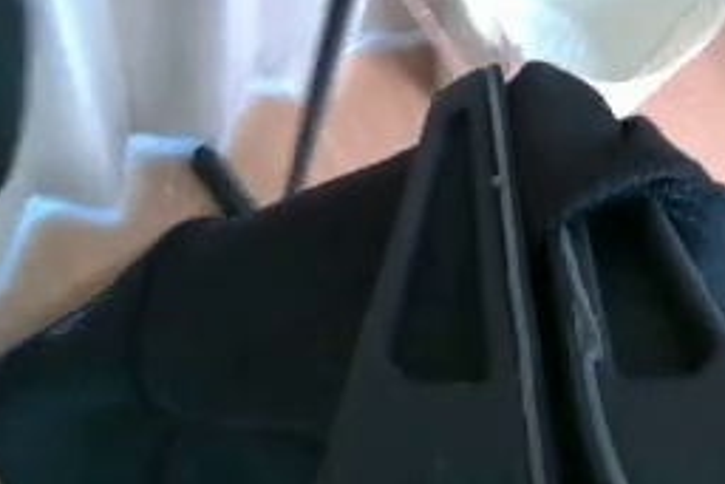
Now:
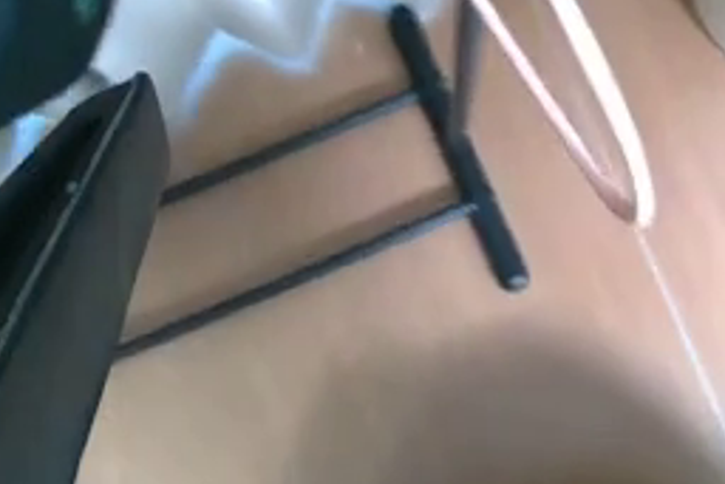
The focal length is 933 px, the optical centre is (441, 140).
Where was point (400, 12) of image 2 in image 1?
[201, 153]
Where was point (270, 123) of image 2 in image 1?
[94, 275]
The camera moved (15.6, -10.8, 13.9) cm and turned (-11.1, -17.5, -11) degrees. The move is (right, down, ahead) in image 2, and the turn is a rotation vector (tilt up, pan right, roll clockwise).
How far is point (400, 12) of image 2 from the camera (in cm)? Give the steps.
Same point in image 1: (201, 153)
Lens distortion: small
With the camera's turn undone = (201, 153) rotated by (11.1, 17.5, 11) degrees = (508, -46)
Shift in x = 508 − 400 = 108 px
Pixels from centre = 508 − 441 = 67 px
Depth = (focal length × move right − pixels from centre × move ahead) / shift = (933 × 15.6 − 67 × 13.9) / 108 = (14554.8 − 931.3) / 108 = 13623.5 / 108 = 126.1 cm
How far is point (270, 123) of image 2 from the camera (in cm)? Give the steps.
Same point in image 1: (94, 275)
Lens distortion: small
With the camera's turn undone = (94, 275) rotated by (11.1, 17.5, 11) degrees = (393, 53)
Shift in x = 393 − 270 = 123 px
Pixels from centre = 393 − 441 = -48 px
Depth = (focal length × move right − pixels from centre × move ahead) / shift = (933 × 15.6 − (-48) × 13.9) / 123 = (14554.8 − (-667.2)) / 123 = 15222 / 123 = 123.8 cm
